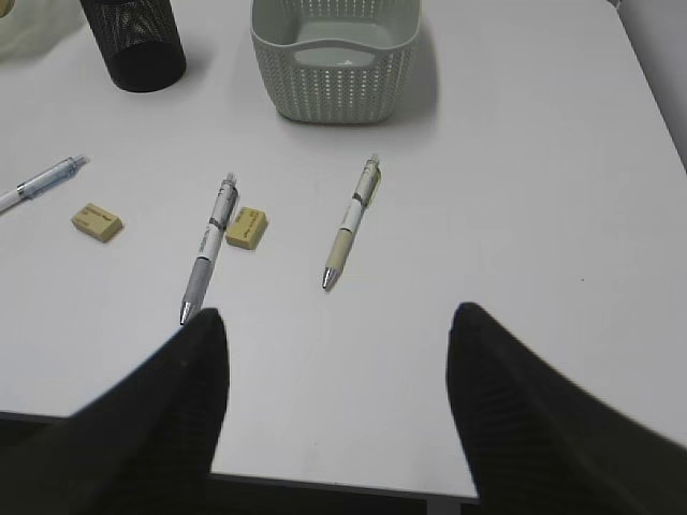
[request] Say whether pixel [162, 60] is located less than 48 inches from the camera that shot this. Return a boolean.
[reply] True
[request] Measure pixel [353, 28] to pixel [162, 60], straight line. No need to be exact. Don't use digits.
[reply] Eight inches
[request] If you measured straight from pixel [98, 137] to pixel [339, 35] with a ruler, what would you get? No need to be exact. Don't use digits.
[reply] Eleven inches
